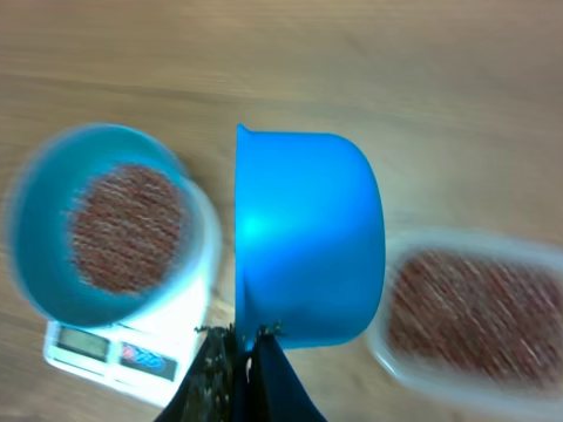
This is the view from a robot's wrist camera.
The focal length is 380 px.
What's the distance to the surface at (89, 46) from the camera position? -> 0.445 meters
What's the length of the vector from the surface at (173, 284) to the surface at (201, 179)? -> 0.117 meters
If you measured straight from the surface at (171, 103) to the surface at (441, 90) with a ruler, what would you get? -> 0.283 meters
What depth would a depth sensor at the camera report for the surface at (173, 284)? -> 0.339 meters
